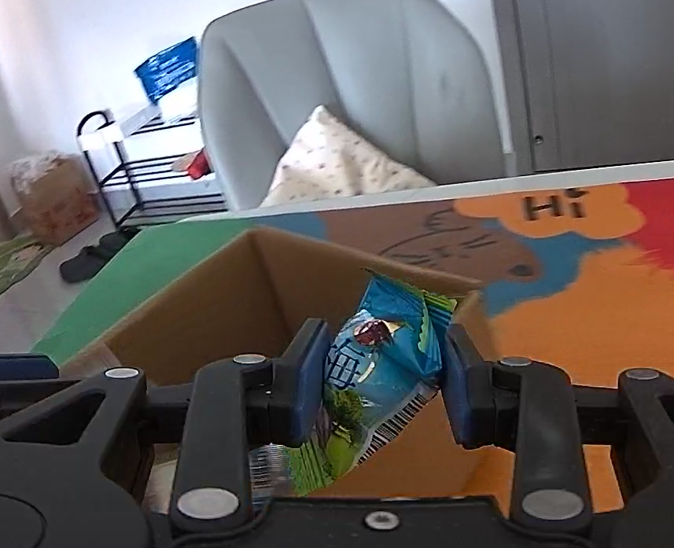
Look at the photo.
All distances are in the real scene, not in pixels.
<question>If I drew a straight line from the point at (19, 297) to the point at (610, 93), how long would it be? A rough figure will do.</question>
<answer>233 cm</answer>
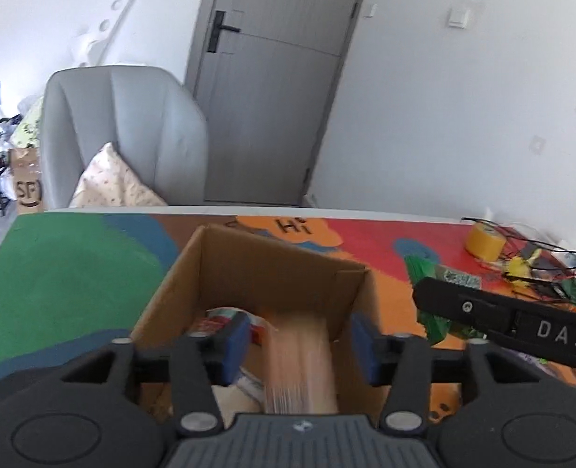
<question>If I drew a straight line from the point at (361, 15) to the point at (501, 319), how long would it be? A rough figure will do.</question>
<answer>206 cm</answer>
